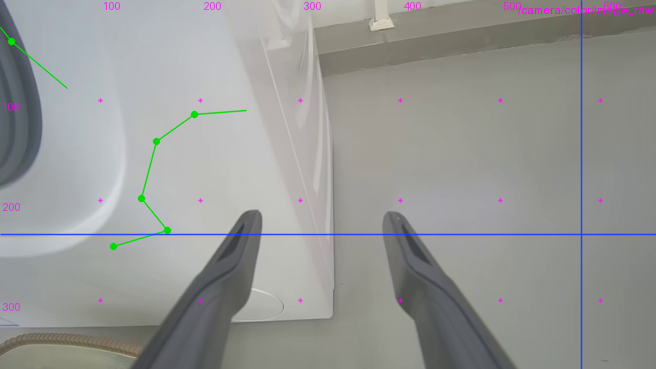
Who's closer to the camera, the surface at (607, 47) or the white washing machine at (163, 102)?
the white washing machine at (163, 102)
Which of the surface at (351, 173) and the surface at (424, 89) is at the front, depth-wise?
the surface at (351, 173)
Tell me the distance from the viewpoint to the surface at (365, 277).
44.9 cm
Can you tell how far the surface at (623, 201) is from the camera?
47.7 cm
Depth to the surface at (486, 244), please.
46.4 cm
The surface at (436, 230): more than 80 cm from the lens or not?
no
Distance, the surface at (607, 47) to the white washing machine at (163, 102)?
102.0 cm
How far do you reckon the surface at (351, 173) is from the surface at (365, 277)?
22.3 cm
